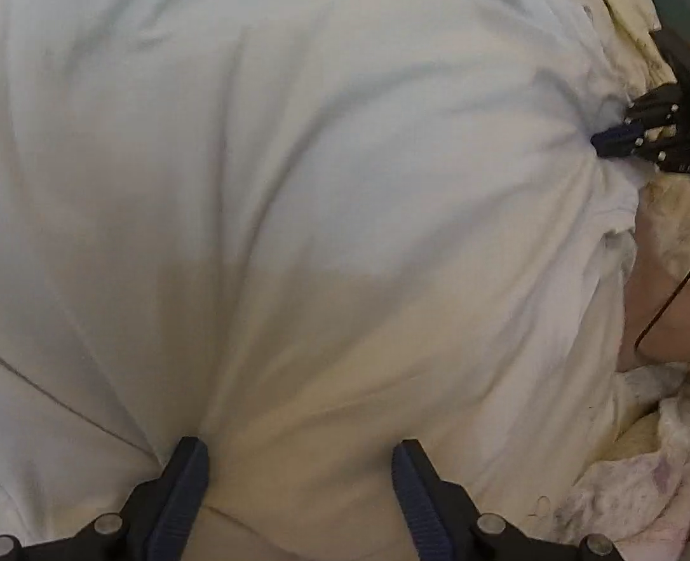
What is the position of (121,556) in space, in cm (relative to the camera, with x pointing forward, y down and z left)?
(5.2, 5.3, 4.3)

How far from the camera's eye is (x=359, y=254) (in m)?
0.109

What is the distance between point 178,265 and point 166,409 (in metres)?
0.037

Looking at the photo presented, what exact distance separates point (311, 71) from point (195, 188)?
5.0 centimetres

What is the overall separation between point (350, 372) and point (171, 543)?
0.211 feet

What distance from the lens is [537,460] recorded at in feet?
0.473

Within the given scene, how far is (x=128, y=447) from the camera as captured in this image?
3.21 inches

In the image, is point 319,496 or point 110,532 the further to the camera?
point 319,496

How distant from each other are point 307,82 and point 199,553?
0.454 ft

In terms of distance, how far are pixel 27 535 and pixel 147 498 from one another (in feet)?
0.164

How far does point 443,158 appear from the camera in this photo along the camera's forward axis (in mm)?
121

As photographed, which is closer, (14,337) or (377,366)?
(14,337)

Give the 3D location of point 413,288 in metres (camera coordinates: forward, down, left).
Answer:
(0.115, 0.002, -0.020)

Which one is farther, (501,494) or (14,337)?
(501,494)

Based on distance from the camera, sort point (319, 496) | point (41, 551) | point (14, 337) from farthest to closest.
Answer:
point (319, 496), point (14, 337), point (41, 551)

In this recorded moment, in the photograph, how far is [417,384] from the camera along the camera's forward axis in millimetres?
112

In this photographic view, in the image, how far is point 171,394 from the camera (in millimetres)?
88

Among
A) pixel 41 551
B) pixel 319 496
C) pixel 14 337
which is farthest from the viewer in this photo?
pixel 319 496

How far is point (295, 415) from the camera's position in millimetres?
99

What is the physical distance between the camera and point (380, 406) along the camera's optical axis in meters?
0.107

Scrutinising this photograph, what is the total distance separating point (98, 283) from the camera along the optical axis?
0.079 metres

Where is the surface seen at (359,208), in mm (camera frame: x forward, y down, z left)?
(110, -21, -4)

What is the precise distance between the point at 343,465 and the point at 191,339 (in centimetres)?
5.5
